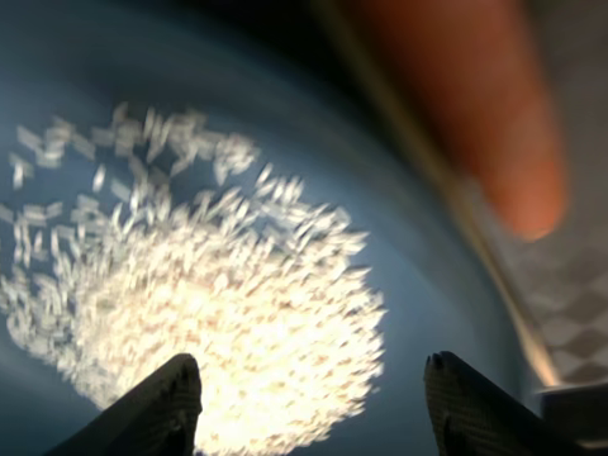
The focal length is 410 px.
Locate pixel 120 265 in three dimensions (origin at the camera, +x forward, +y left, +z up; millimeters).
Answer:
(130, 57, -12)

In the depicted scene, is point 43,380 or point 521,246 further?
point 43,380

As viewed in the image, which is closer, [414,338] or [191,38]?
[191,38]

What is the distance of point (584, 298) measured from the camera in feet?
0.41

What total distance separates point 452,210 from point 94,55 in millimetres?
100

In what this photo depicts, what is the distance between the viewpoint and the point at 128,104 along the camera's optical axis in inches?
4.12

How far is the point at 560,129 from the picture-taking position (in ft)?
0.32

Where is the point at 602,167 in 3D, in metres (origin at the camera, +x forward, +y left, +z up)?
(0.103, -0.077, 0.015)

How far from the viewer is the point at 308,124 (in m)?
0.10

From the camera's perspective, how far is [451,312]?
0.434ft

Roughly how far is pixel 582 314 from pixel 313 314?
3.40 inches

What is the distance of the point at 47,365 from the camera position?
0.540 ft

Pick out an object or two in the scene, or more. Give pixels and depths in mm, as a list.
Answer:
- blurred orange carrot (476, 114): 99 mm
- rice (196, 304): 133 mm

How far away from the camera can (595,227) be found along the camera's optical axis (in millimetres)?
112

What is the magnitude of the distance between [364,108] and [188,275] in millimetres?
72

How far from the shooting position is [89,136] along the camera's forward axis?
11.0 cm

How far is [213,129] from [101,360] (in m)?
0.10

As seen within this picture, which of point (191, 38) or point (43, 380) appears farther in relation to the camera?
point (43, 380)
